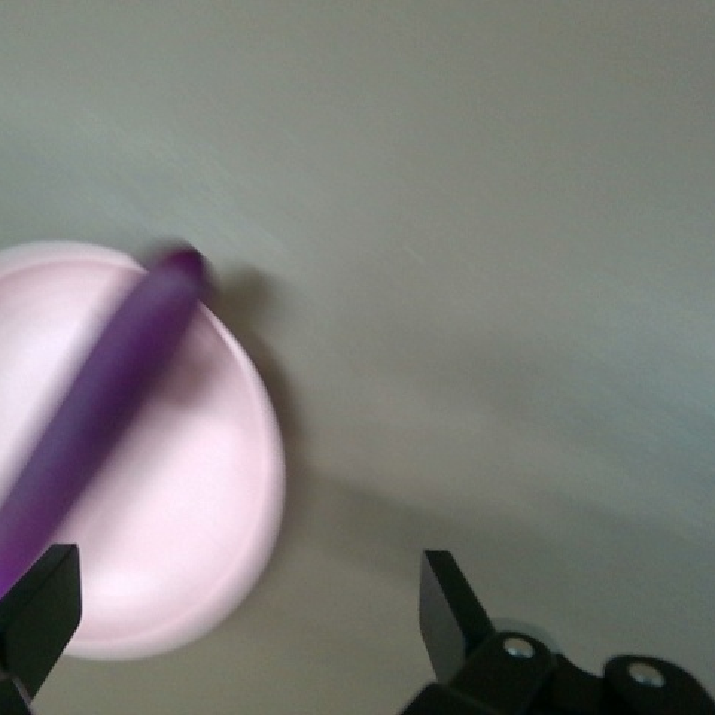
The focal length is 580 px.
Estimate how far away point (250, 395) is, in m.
0.253
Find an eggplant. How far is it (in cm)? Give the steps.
Position in the image: (84, 425)
Endpoints: (56, 409), (114, 445)
Size in the image = √((114 - 56)² + (445 - 409)²) = 68 px
Physical size ≈ 2.8 cm
Distance from the camera = focal length × physical size / size in the image = 580 × 2.8 / 68 = 23.9 cm
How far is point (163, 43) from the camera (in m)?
0.272
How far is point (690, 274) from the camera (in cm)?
24.1
